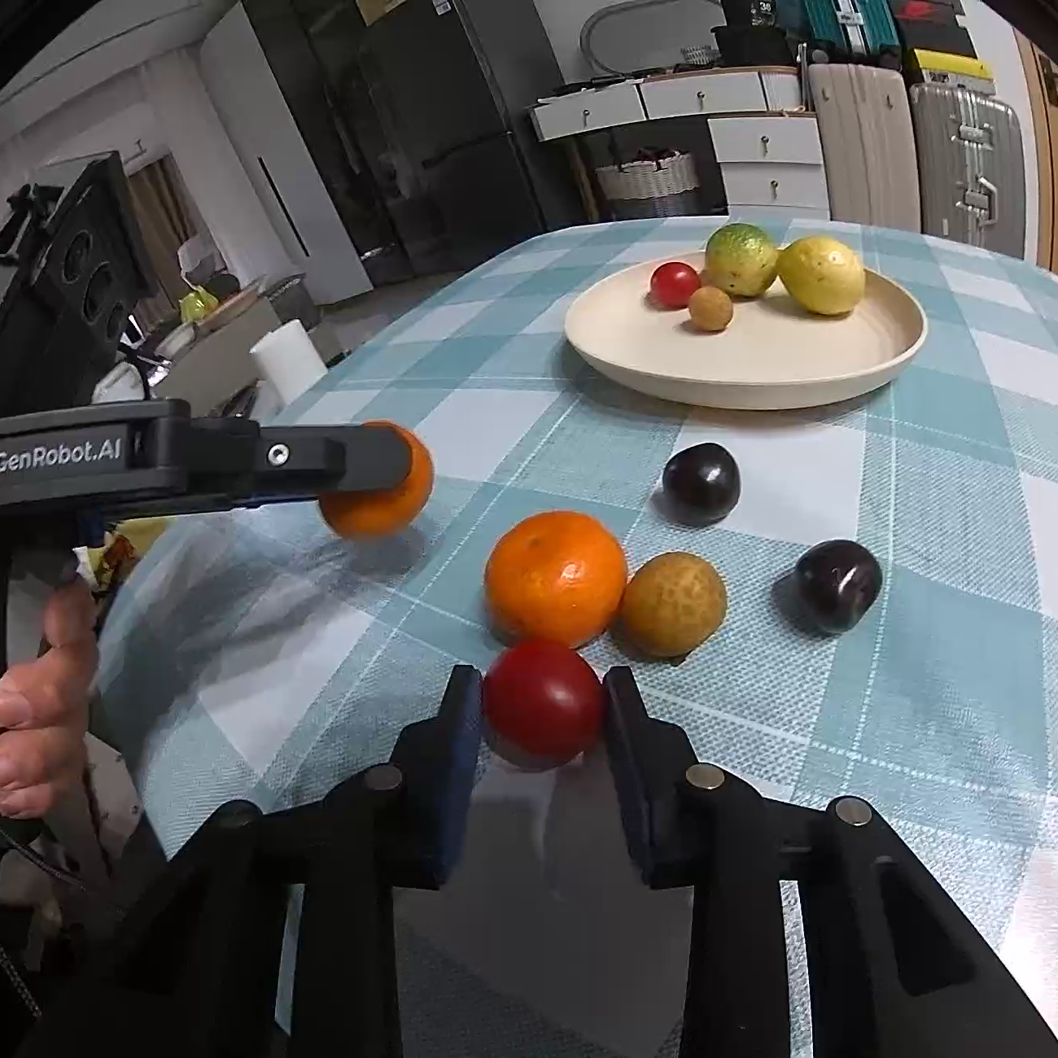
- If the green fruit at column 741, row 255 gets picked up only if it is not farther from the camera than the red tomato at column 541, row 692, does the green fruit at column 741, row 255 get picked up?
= no
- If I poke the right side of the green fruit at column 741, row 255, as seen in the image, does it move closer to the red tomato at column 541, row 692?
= yes
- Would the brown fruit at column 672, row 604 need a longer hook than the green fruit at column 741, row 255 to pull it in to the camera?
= no
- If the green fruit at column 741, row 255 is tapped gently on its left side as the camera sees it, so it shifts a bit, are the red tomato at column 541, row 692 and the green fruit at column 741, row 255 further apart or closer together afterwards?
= further apart
